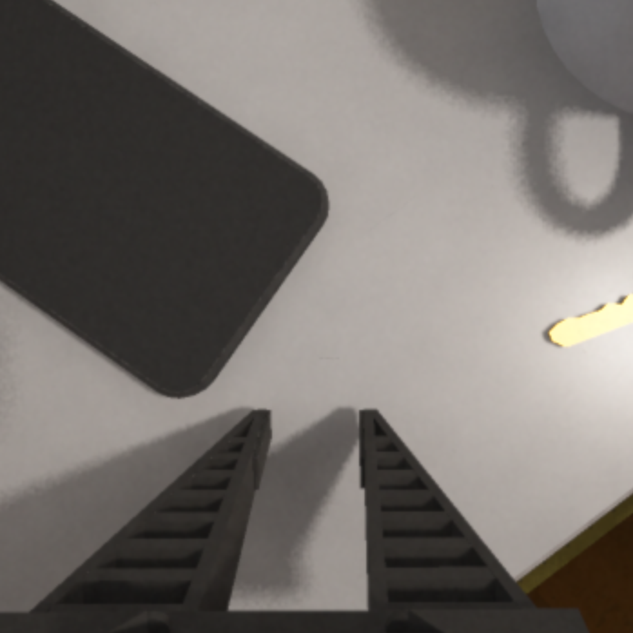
Question: How far away does the phone @ [71, 165] sit from the point where this was shot?
Answer: roughly 17.2cm

Question: How far away does the point at [523, 146] sit from the point where this was shot?
Answer: roughly 17.5cm

Question: How far away does the point at [68, 77] sit from the point where this was shot?
Answer: roughly 17.4cm

Question: How far away does the point at [15, 407] sit from the point where this was shot?
Answer: roughly 17.8cm

Question: How far away does the point at [479, 468] sit from the point where this was shot?
Answer: roughly 17.2cm

Question: How far away does the point at [247, 321] sit from the point where this was shot?
Answer: roughly 16.9cm

